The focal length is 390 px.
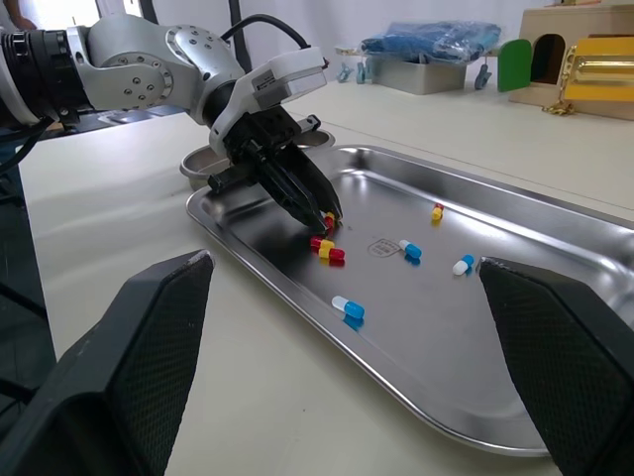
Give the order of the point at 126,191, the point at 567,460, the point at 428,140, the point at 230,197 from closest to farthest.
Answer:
the point at 567,460 → the point at 230,197 → the point at 126,191 → the point at 428,140

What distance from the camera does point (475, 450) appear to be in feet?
0.497

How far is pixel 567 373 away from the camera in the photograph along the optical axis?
0.068 m

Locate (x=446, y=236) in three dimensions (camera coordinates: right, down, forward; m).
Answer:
(0.097, -0.004, 0.289)

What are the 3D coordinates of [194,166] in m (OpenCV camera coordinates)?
(-0.133, -0.082, 0.416)

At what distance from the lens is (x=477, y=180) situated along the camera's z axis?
1.012 feet

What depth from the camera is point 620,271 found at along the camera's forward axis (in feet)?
0.768

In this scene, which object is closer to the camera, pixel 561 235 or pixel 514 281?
pixel 514 281

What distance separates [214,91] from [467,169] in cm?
25.8

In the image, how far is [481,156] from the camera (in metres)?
0.422

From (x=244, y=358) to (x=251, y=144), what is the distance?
0.544 ft

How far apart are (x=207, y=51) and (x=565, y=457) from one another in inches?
13.04

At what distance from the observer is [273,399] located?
0.181 metres

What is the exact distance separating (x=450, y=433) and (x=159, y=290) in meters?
0.116

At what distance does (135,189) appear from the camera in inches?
16.10

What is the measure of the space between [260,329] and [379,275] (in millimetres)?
87

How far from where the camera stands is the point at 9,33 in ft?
0.855

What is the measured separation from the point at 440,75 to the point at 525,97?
0.512 feet

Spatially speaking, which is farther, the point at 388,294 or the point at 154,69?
the point at 154,69

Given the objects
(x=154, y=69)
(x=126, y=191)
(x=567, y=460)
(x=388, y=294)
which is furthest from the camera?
(x=126, y=191)

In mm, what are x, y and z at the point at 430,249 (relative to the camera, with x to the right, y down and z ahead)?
(82, 5, 277)

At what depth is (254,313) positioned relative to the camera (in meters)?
0.233

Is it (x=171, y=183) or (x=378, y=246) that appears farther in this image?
(x=171, y=183)
